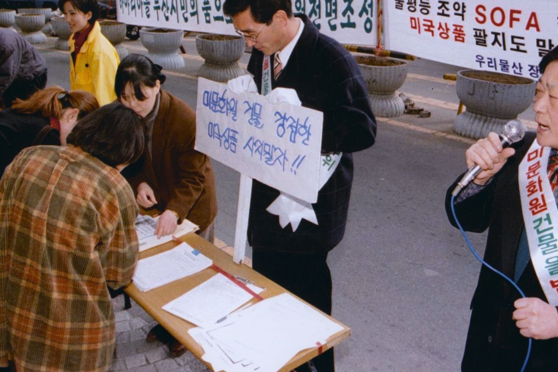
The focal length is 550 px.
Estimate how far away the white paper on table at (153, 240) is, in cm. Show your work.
Endpoints: (138, 248), (198, 227)
Real span ≈ 35.0 cm
Span in pixels = √((198 - 138)² + (248 - 227)²) = 64 px
Distance = focal length × real span / span in pixels = 550 × 35.0 / 64 = 300.8 cm
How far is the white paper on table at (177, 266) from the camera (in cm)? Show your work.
Endpoints: (132, 283), (205, 255)
Real span ≈ 38.1 cm
Span in pixels = √((205 - 132)² + (283 - 255)²) = 78 px
Distance = focal length × real span / span in pixels = 550 × 38.1 / 78 = 268.7 cm
